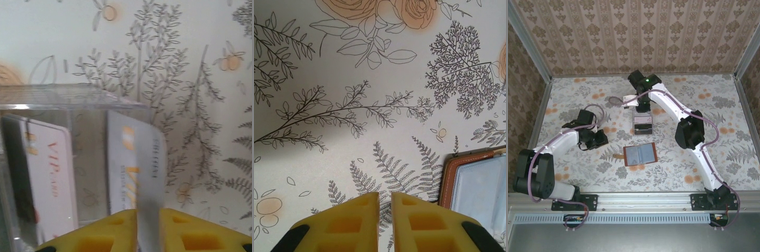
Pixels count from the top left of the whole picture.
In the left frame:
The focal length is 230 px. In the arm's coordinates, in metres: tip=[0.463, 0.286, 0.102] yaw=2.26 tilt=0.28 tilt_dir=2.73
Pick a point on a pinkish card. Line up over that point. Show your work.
Pinkish card: at (48, 173)
Going straight down, the gripper lands at: (142, 205)
Error right in the image ≈ -0.041 m
Error up in the image ≈ 0.007 m
Image right, in the arm's axes = (cos(yaw), sin(yaw)) = (cos(2.26), sin(2.26)) = (-0.636, 0.772)
Image up, in the arm's axes = (-sin(yaw), cos(yaw)) = (-0.772, -0.636)
Move = error right · image right + error up · image up = -0.041 · (-0.636, 0.772) + 0.007 · (-0.772, -0.636) = (0.021, -0.036) m
Target = tip + move = (0.463, 0.286) + (0.021, -0.036) = (0.484, 0.250) m
Length of the move = √(0.021² + (-0.036)²) = 0.042 m
Already lined up (within 0.02 m)? 0.042 ≥ 0.02, so no
